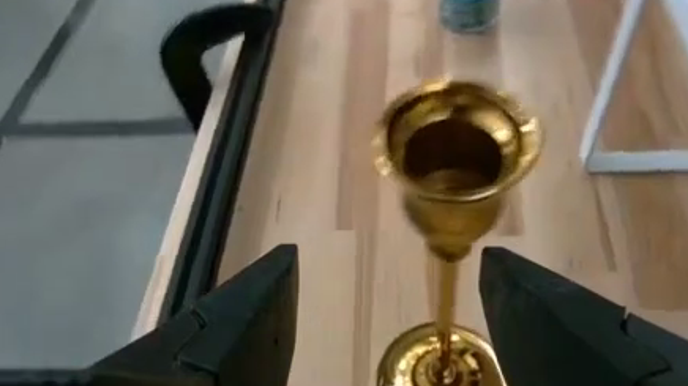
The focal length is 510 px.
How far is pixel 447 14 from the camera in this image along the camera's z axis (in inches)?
16.11

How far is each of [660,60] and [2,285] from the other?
158.6cm

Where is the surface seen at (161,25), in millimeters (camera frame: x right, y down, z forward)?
(-723, -664, 2026)

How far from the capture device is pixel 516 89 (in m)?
0.370

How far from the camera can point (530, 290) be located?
83mm

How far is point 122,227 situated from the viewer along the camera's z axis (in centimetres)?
144.1

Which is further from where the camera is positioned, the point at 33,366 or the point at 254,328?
the point at 33,366

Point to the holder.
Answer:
(448,281)

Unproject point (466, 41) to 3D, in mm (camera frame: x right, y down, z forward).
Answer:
(98, -122, 408)

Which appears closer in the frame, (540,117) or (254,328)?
(254,328)

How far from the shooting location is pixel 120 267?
53.52 inches

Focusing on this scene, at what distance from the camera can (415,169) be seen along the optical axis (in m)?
0.113

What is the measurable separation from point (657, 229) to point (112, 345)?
123.6 cm

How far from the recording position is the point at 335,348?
0.278m

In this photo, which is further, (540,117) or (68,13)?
(68,13)

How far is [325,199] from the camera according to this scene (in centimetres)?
33.8

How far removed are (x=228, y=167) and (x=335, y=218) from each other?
0.272 ft

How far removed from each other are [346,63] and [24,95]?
1923 millimetres
